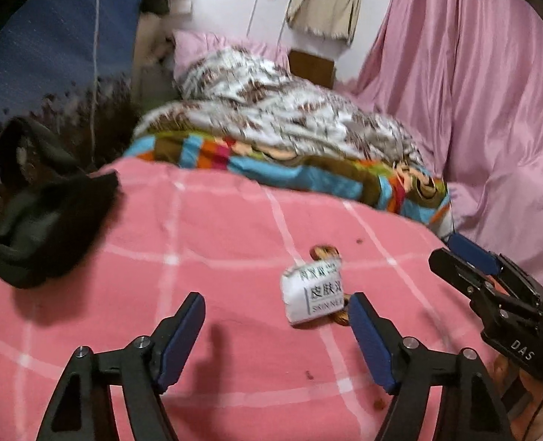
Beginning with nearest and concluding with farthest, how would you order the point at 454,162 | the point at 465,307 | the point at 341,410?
1. the point at 341,410
2. the point at 465,307
3. the point at 454,162

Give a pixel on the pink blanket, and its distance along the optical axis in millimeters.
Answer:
(206,245), 180 millimeters

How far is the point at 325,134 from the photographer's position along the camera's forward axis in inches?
31.16

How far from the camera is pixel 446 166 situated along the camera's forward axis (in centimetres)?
97.7

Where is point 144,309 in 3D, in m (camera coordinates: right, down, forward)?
(-0.081, 0.055, 0.121)

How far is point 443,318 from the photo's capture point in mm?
155

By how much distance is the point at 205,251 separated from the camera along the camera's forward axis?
17.4 centimetres

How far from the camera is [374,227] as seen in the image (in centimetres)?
26.5

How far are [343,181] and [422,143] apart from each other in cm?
80.8

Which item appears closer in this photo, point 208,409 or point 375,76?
point 208,409

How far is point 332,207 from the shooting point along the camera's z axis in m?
0.28

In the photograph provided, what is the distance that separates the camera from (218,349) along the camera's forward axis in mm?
115

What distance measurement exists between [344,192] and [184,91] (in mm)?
1087

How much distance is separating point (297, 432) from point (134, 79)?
2074 mm

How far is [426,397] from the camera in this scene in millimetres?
40

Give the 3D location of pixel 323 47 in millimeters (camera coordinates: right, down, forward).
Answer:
(560, -1943, 1974)

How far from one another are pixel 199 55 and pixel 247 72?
101.4 centimetres

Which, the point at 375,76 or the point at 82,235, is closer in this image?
the point at 82,235
